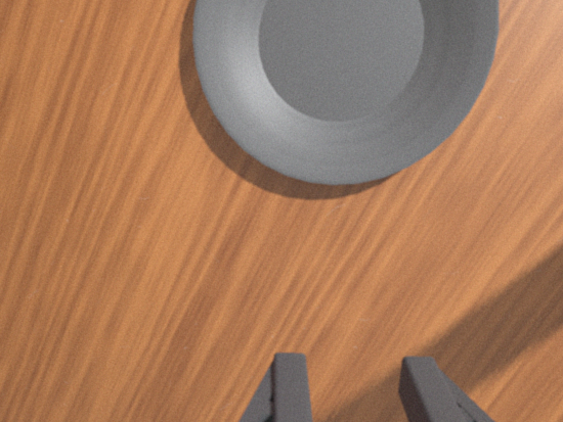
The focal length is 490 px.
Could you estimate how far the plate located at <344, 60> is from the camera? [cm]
34.8 centimeters
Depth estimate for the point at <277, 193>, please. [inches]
15.1 inches
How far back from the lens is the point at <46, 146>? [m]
0.414 meters
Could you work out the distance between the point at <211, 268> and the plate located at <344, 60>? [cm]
19.4 centimeters
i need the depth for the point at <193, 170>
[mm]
393 millimeters
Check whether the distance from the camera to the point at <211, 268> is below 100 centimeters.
yes
